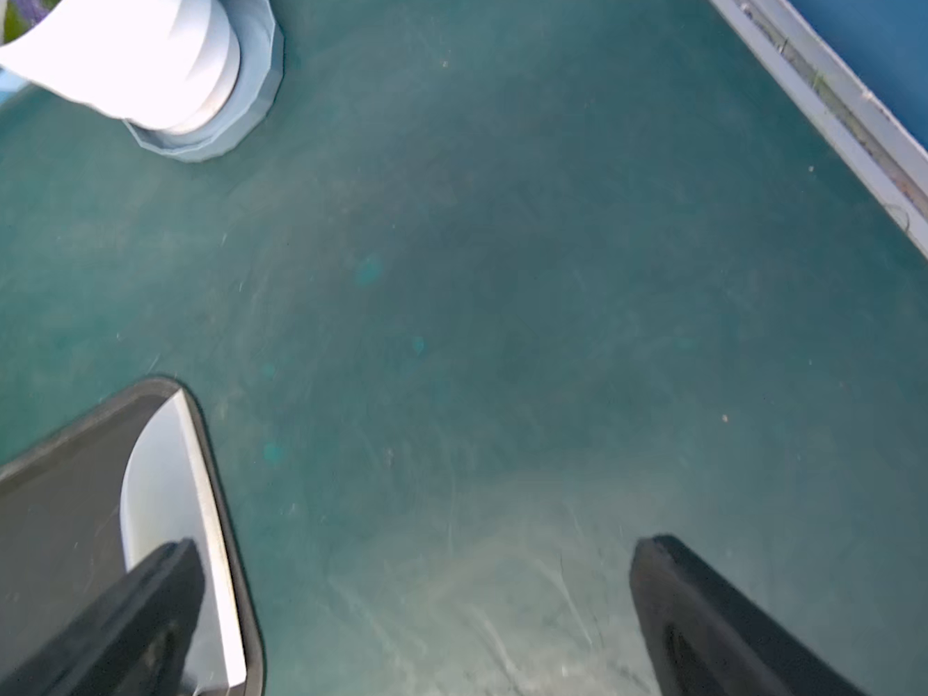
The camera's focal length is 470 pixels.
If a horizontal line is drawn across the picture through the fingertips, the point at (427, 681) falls below it.
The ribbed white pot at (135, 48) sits 29.8 cm from the gripper's fingertips.
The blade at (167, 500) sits 25.3 cm from the gripper's fingertips.
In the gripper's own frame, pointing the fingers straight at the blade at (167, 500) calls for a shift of 15.2 cm to the left and 13.4 cm down.
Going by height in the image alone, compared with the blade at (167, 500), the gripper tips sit lower.
